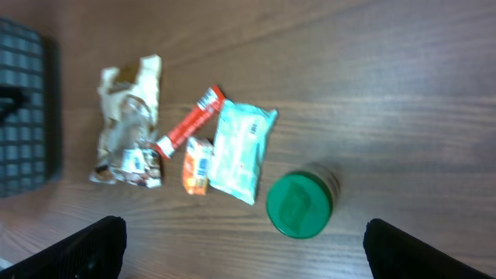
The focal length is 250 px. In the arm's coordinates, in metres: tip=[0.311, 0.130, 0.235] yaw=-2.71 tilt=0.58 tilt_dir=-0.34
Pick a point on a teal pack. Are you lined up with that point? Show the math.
Teal pack: at (245, 121)
Spot straight below the gripper: (328, 160)
Offset right in the image ≈ -0.109 m
Offset up in the image ≈ 0.050 m
Image right, in the arm's axes = (cos(yaw), sin(yaw)) = (cos(-2.71), sin(-2.71)) = (-0.908, -0.418)
Image up, in the arm's axes = (-sin(yaw), cos(yaw)) = (0.418, -0.908)
Move = offset right * image right + offset up * image up = -0.109 * (-0.908, -0.418) + 0.050 * (0.418, -0.908) = (0.120, 0.000) m
New position = tip + move = (0.311, 0.130) + (0.120, 0.000) = (0.431, 0.130) m
Length of the move = sqrt(0.120^2 + 0.000^2) = 0.120 m
Lined up (within 0.02 m)? 0.120 >= 0.02, so no
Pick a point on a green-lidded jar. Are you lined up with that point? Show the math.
Green-lidded jar: at (304, 193)
Spot straight below the gripper: (328, 160)
Offset right in the image ≈ -0.013 m
Offset up in the image ≈ -0.024 m
Image right, in the arm's axes = (cos(yaw), sin(yaw)) = (cos(-2.71), sin(-2.71)) = (-0.908, -0.418)
Image up, in the arm's axes = (-sin(yaw), cos(yaw)) = (0.418, -0.908)
Move = offset right * image right + offset up * image up = -0.013 * (-0.908, -0.418) + (-0.024) * (0.418, -0.908) = (0.002, 0.027) m
New position = tip + move = (0.311, 0.130) + (0.002, 0.027) = (0.313, 0.157) m
Length of the move = sqrt(0.002^2 + 0.027^2) = 0.027 m
Lined up (within 0.02 m)? 0.027 >= 0.02, so no
